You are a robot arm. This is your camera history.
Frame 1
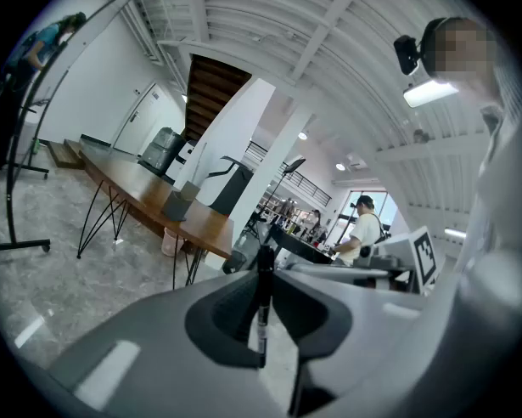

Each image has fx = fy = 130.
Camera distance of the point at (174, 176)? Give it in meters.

I'd say 2.06 m.

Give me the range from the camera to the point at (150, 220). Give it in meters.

Roughly 1.30 m.

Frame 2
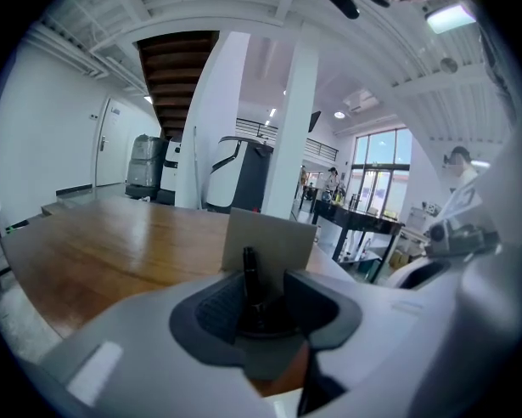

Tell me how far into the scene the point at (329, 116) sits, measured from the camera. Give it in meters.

Maybe 5.37 m.

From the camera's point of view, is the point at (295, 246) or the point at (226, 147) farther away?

The point at (226, 147).

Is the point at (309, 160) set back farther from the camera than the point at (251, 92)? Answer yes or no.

Yes.

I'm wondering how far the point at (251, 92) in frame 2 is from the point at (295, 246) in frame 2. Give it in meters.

Close to 6.91 m.

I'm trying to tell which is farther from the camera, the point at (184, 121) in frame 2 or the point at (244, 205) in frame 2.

The point at (184, 121) in frame 2 is further.

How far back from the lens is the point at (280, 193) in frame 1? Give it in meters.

Close to 6.74 m.

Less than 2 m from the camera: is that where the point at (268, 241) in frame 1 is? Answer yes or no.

Yes.

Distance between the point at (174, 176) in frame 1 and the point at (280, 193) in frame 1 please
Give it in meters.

Best guess: 5.37 m.

